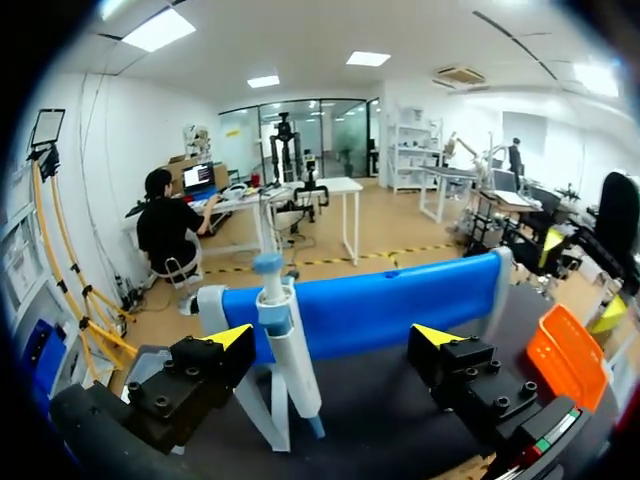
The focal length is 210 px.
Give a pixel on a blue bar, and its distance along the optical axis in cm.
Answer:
(389, 305), 16.0 cm

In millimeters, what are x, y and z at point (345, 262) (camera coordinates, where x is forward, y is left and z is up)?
(2064, -150, -119)

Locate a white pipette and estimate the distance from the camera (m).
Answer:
(288, 345), 0.119 m

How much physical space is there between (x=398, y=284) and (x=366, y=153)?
5933mm

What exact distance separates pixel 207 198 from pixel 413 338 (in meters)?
1.86

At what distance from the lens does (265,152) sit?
16.419 feet

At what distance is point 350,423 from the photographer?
0.832 feet

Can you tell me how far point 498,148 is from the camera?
7.005 feet

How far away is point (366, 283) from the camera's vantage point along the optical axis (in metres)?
0.16

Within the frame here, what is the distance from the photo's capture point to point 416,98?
3.51 m

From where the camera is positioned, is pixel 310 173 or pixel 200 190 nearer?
pixel 310 173

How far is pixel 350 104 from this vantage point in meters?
4.66

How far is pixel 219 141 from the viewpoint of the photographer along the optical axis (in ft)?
14.41

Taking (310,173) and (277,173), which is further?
(277,173)

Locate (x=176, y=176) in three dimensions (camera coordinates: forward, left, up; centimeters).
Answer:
(223.7, 211.9, 102.0)

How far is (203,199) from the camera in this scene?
1529 millimetres

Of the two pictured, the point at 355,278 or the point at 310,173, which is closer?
the point at 355,278

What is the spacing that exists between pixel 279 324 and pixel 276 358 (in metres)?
0.03

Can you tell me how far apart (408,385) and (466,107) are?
6.05 metres
